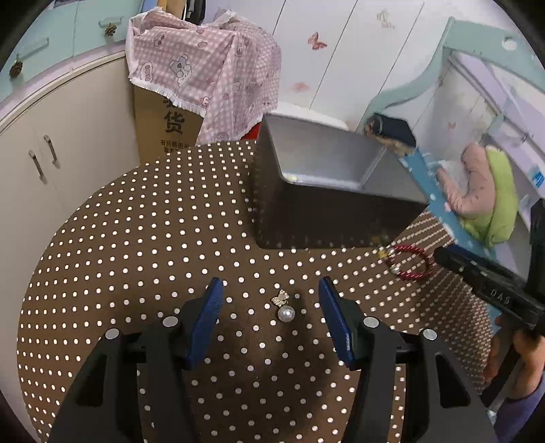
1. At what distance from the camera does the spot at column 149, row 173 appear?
about 18.3 centimeters
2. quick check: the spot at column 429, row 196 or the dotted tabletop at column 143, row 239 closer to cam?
the dotted tabletop at column 143, row 239
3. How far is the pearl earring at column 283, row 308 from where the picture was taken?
about 13.4 centimeters
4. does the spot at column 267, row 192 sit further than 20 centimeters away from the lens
no
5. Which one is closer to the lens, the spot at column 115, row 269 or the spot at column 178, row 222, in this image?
the spot at column 115, row 269
